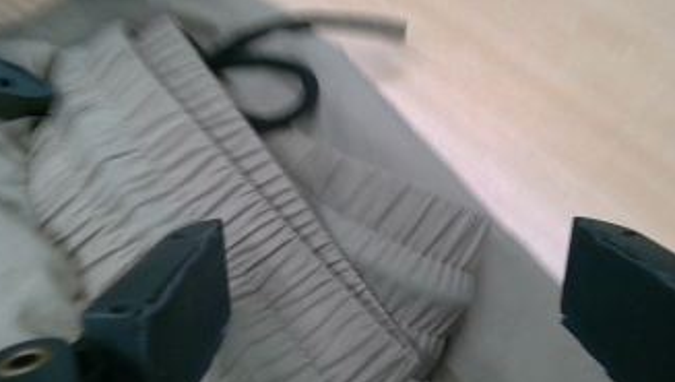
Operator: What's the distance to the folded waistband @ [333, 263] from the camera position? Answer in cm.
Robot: 13.4 cm
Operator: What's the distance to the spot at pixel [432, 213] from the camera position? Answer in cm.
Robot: 15.6 cm
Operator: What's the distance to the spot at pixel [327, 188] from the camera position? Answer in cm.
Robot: 16.6 cm
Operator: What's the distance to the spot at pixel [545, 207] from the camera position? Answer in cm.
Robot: 18.3 cm
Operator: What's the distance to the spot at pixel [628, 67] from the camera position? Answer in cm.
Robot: 22.1 cm
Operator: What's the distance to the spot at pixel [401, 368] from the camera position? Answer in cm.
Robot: 11.9 cm
